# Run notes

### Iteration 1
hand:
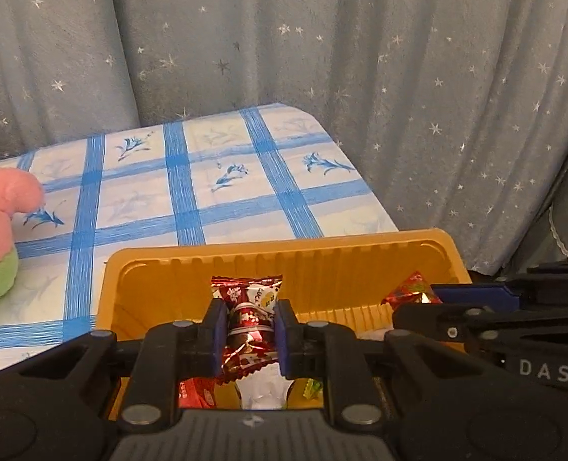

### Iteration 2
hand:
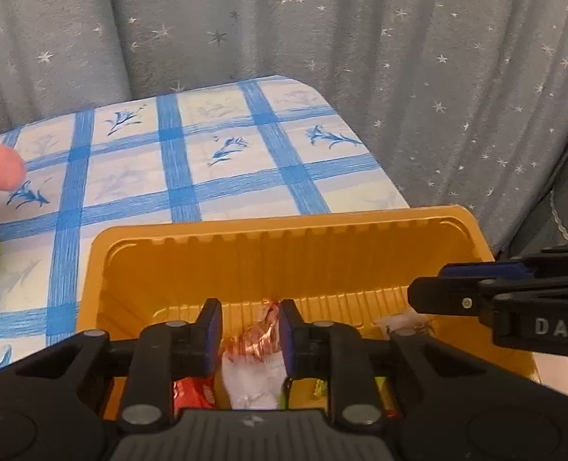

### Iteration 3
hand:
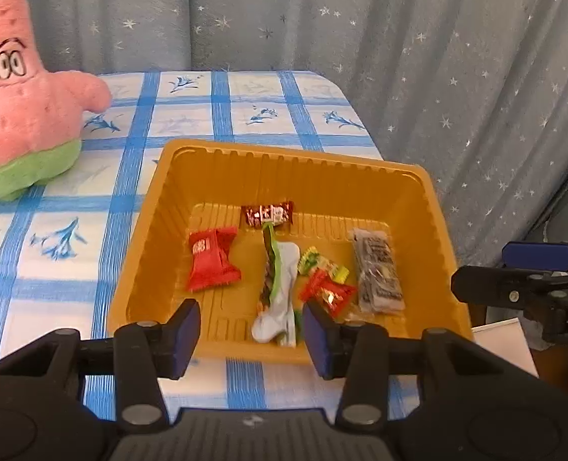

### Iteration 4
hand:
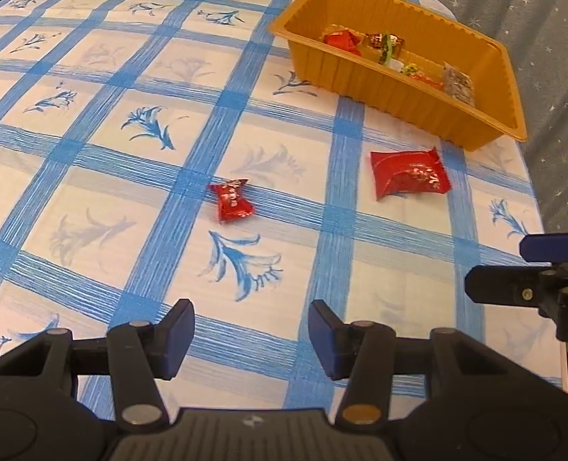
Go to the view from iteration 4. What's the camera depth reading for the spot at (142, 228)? 25.9 centimetres
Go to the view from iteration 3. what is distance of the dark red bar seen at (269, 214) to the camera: 37.6 centimetres
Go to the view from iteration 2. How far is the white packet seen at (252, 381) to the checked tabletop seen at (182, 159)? 25.8 centimetres
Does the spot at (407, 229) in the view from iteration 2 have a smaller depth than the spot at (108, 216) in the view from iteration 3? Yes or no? yes
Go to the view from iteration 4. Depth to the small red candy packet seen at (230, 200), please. 26.4 centimetres
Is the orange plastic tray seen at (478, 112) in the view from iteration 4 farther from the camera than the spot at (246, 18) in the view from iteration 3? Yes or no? no
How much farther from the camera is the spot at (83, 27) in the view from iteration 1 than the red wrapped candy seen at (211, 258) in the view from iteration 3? 5.4 centimetres
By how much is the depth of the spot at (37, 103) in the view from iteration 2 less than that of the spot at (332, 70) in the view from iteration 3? 26.9 centimetres
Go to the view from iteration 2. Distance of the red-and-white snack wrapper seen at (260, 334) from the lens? 24.6 centimetres
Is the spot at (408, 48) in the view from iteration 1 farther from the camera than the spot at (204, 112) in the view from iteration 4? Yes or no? yes
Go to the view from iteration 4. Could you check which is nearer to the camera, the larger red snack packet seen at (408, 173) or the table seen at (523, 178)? the larger red snack packet
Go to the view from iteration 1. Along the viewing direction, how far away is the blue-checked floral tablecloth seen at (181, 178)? 43.8 centimetres
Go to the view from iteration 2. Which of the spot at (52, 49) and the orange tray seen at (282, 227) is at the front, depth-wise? the orange tray seen at (282, 227)
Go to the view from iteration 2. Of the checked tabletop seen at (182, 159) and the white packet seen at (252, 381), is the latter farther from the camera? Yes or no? no
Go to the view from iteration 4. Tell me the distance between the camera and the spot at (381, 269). 27.3 centimetres
